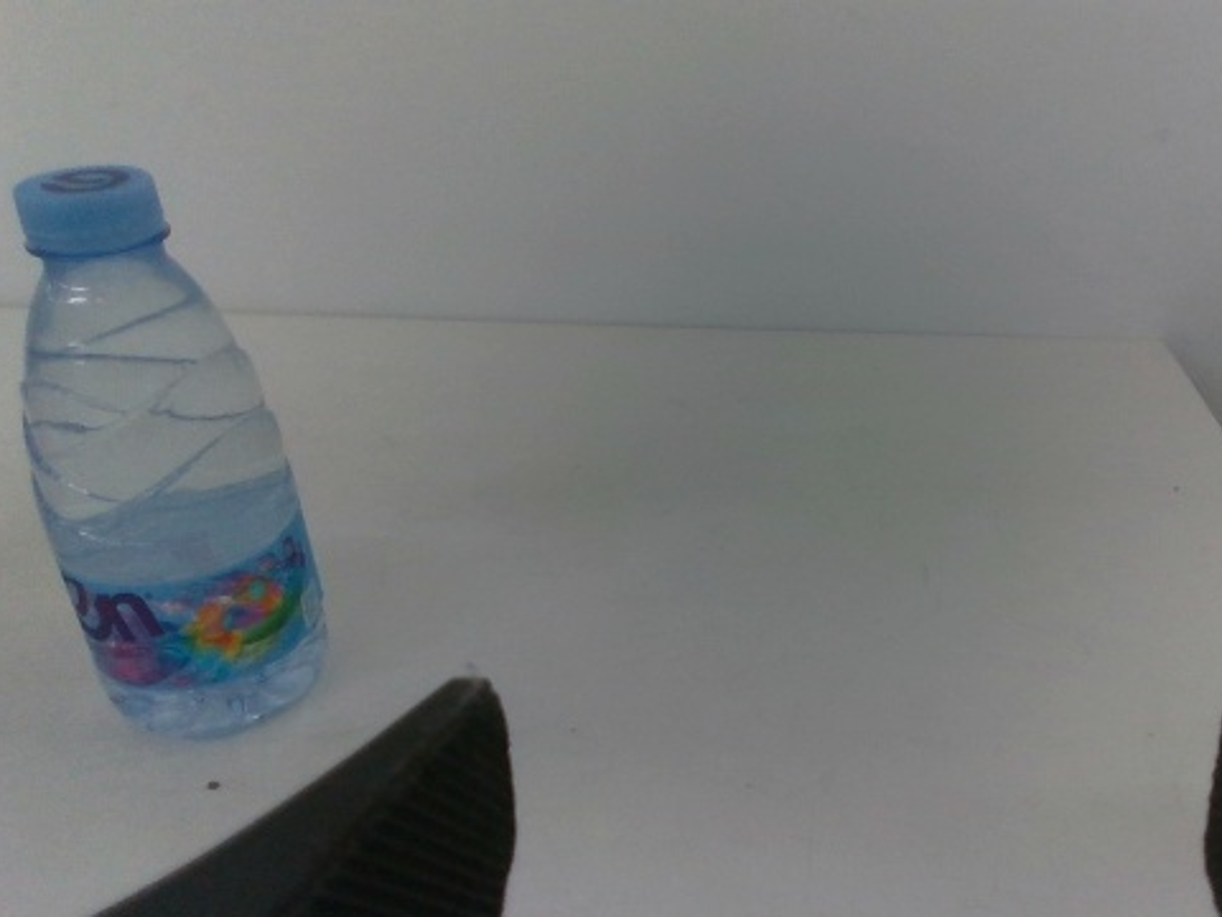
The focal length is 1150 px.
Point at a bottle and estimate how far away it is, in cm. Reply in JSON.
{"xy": [166, 495], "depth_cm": 31.0}
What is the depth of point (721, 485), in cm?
49.6
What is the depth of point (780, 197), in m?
0.607
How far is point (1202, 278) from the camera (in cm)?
63.5
